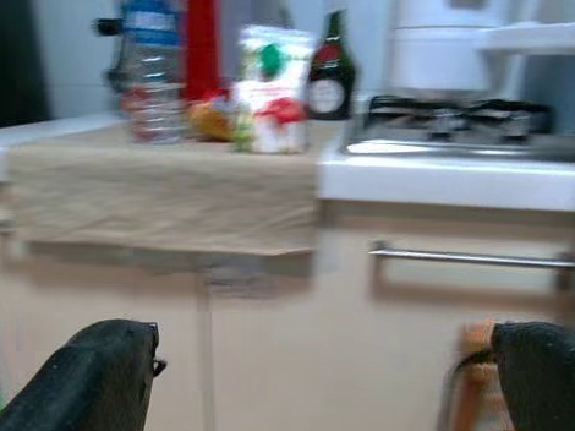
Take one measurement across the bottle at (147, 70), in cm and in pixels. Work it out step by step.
True size ≈ 5.7 cm
Endpoints: (127, 71), (181, 69)
Size in pixels = √((181 - 127)² + (71 - 69)²) = 54 px
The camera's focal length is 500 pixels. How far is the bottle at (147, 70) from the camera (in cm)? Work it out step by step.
Depth = focal length × true size / size in pixels = 500 × 5.7 / 54 = 52.8 cm
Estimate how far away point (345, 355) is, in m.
0.557
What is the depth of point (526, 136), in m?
0.505
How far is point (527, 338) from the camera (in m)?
0.090
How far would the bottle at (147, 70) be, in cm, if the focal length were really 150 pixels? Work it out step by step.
Depth = focal length × true size / size in pixels = 150 × 5.7 / 54 = 15.8 cm
